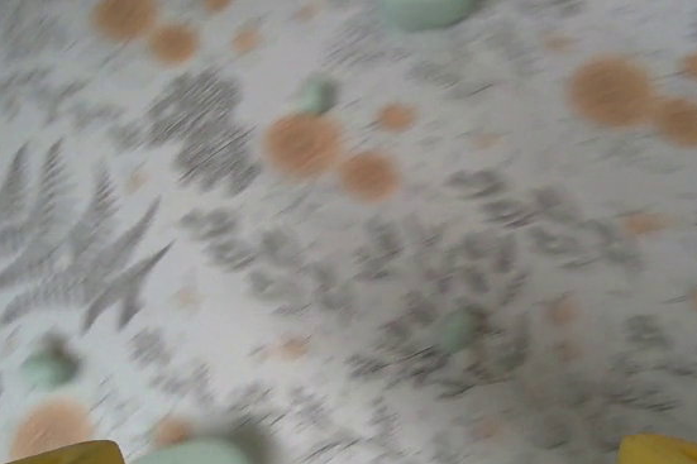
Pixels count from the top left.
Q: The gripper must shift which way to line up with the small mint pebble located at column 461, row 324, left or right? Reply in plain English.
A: To line up with the small mint pebble located at column 461, row 324, the gripper must shift right.
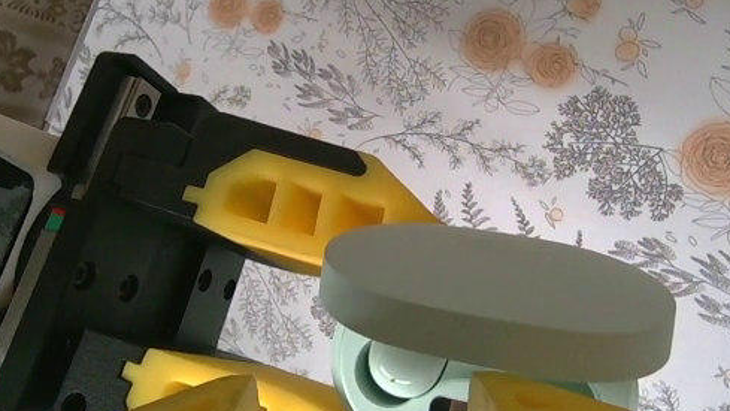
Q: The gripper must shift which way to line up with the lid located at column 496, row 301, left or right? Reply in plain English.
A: To line up with the lid located at column 496, row 301, the gripper must shift right.
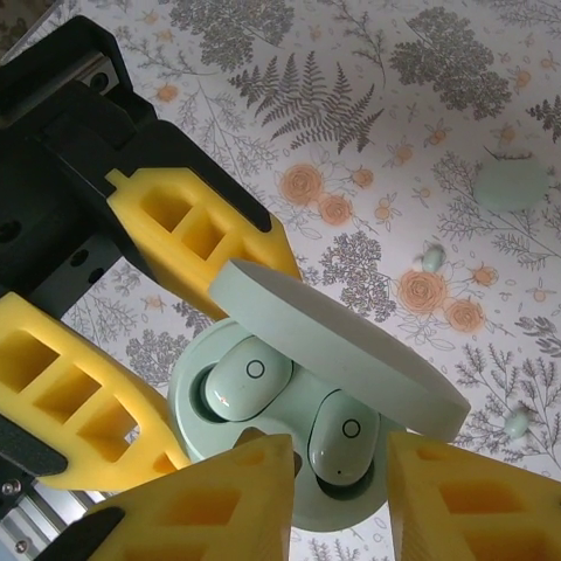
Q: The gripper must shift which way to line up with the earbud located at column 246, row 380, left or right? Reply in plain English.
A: To line up with the earbud located at column 246, row 380, the gripper must shift left.
